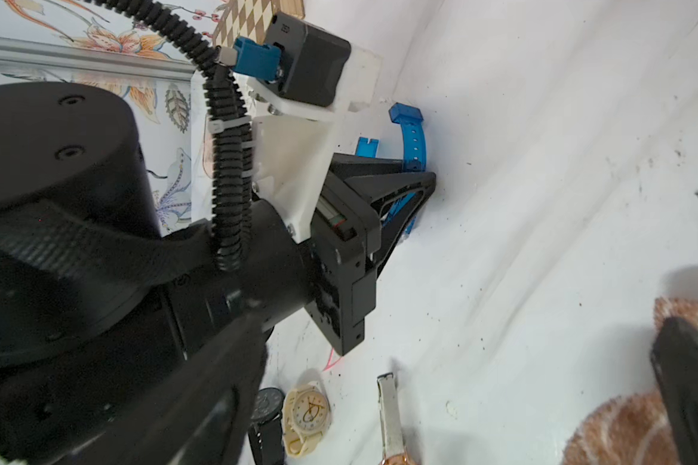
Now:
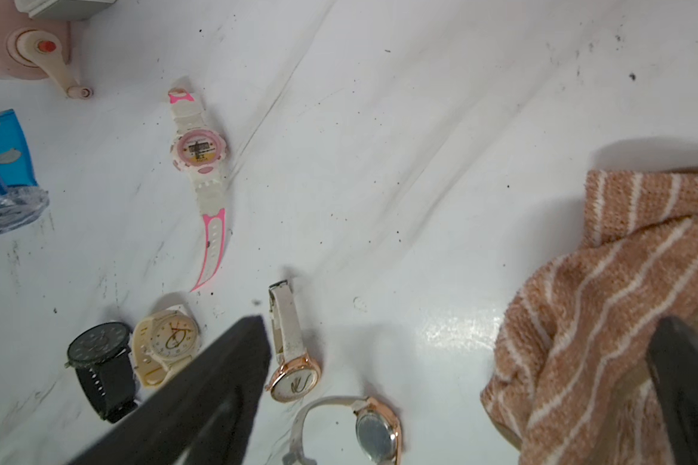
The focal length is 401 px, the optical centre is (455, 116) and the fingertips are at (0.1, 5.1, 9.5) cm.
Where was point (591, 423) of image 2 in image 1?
out of view
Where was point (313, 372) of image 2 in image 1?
out of view
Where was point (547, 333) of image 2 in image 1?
out of view
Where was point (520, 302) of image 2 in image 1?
[578, 441]
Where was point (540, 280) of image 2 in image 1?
[597, 420]
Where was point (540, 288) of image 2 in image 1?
[596, 429]
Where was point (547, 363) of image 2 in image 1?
out of view
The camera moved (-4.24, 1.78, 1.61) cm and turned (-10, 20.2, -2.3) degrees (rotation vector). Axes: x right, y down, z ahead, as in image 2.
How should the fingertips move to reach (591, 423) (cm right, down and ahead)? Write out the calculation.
Match in image 1: out of view, so can't triangulate
Depth by eye ≈ 14.6 cm
Right of the camera ≈ 5.0 cm
Down from the camera ≈ 10.5 cm
From the fingertips = (right, down, depth) − fingertips = (5.0, 10.5, 14.6) − (0.1, 5.1, 9.5) = (4.9, 5.4, 5.1) cm
If I closed now, would that point be between the fingertips? no
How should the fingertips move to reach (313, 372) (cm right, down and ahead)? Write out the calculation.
Match in image 1: out of view, so can't triangulate
Depth by eye ≈ 25.7 cm
Right of the camera ≈ -9.1 cm
Down from the camera ≈ 15.3 cm
From the fingertips = (right, down, depth) − fingertips = (-9.1, 15.3, 25.7) − (0.1, 5.1, 9.5) = (-9.2, 10.2, 16.2) cm
If I closed now, would that point be between the fingertips? no
